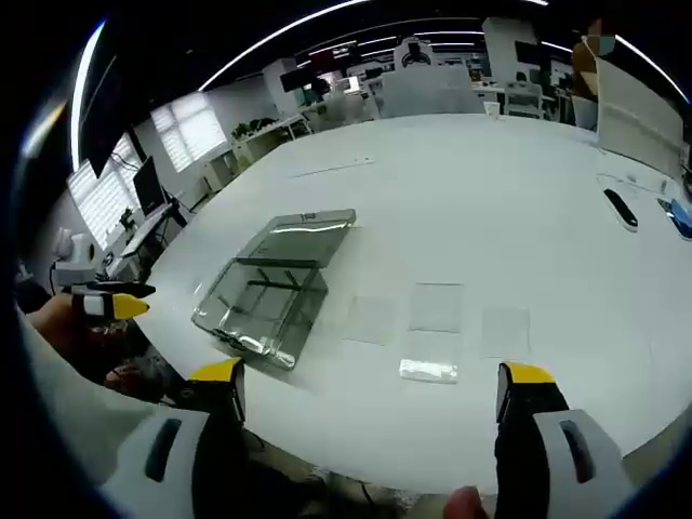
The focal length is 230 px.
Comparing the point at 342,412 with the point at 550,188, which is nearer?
the point at 342,412

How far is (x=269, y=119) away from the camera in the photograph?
162.25 inches

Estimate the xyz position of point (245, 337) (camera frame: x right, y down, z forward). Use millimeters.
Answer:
(-150, 96, 250)

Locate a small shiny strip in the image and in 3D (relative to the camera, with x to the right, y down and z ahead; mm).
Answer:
[429, 371], at (57, 95, 175)

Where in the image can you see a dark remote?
(622, 208)

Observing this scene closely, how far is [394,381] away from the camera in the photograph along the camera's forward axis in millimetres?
178

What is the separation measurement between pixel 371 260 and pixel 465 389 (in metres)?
0.191

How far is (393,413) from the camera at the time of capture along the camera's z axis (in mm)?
157

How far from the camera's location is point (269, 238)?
361 mm

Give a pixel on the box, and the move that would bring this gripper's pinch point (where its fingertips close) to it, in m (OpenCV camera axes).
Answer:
[271,288], offset (-0.142, -0.018, 0.175)

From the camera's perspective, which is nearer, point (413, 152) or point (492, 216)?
point (492, 216)

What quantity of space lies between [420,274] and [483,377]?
0.445 ft

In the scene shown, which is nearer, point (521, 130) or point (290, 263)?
point (290, 263)

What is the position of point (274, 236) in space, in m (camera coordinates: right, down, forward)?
(-0.153, -0.044, 0.366)

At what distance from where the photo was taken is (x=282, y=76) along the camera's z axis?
2.853 m

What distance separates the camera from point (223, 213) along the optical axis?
24.15 inches

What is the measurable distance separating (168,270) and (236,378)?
25.42 inches

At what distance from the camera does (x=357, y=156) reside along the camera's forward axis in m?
0.607

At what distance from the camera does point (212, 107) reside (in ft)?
11.186

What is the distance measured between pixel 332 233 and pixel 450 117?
2.825ft
